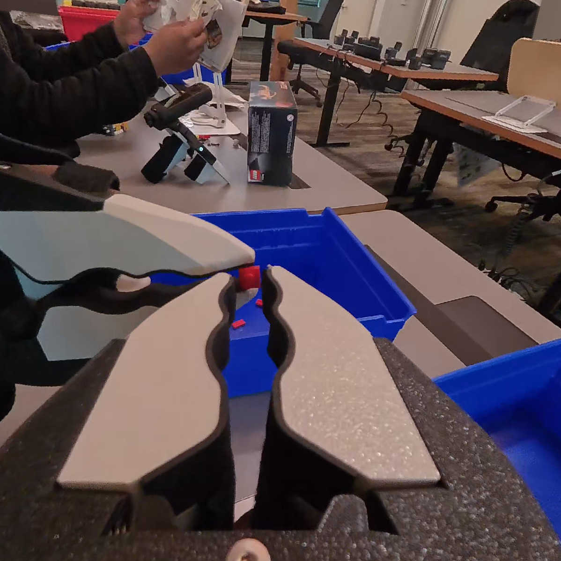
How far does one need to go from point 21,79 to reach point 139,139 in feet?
0.867

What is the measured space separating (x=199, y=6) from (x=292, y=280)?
1018mm

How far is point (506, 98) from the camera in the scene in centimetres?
222.4

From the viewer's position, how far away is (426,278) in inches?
24.25

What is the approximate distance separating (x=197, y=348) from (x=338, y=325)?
0.037m

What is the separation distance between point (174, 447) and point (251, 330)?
39.2 centimetres

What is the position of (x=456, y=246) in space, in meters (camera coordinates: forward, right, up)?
(2.220, 0.982, 0.181)

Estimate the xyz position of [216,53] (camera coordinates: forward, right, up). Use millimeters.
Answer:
(866, -147, 501)

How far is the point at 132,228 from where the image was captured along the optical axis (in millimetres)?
127

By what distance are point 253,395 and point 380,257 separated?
0.363 meters

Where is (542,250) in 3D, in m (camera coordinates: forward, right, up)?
(2.317, 1.506, 0.158)

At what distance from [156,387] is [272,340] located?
3.7 cm

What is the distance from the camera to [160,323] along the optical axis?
0.097m

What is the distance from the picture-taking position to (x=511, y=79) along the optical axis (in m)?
1.797

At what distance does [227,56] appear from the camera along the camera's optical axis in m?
0.846

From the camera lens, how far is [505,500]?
2.40 inches

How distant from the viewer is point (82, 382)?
0.256 ft

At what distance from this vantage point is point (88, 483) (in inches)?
2.32
